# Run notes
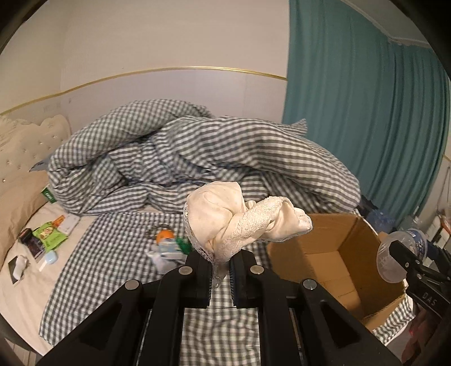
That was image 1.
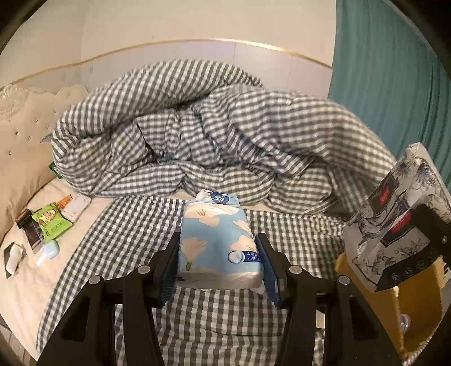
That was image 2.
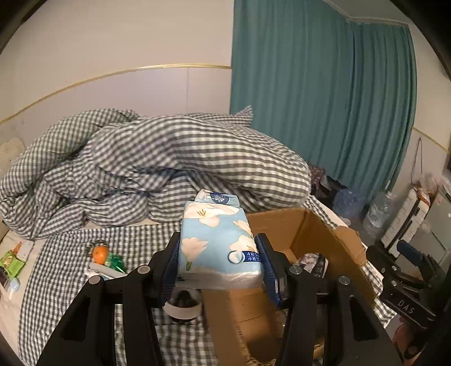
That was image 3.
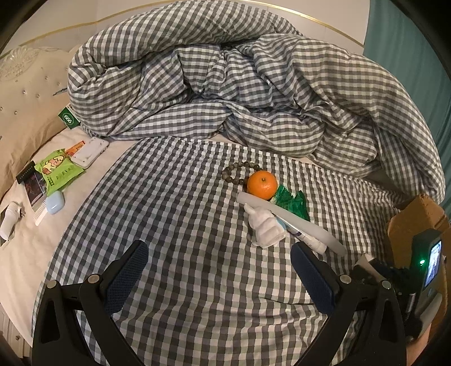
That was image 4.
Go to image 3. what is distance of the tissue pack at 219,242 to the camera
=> ~0.104 m
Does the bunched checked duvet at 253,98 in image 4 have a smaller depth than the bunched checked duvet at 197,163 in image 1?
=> yes
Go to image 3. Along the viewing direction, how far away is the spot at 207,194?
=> ~0.149 m
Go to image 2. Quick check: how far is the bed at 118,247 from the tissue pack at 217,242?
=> ~0.346 m
